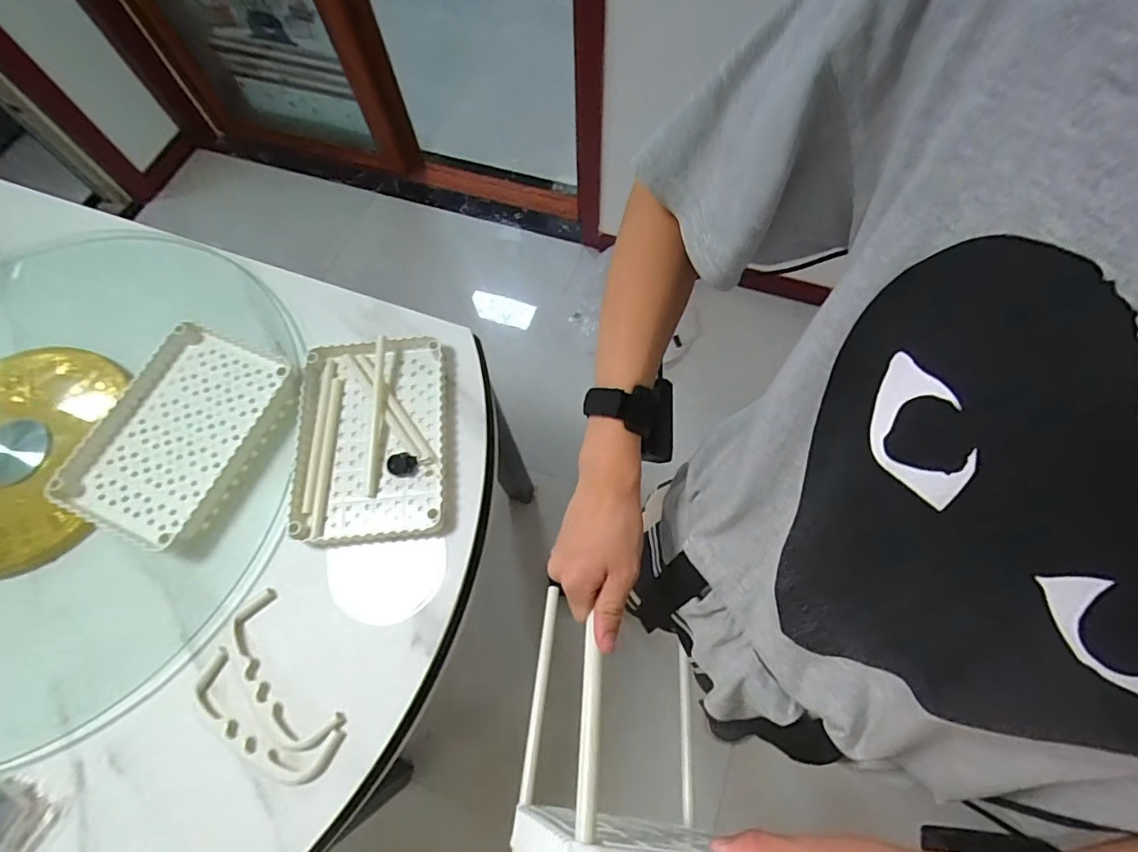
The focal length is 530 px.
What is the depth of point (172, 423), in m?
0.701
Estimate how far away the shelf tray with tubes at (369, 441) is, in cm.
72.8
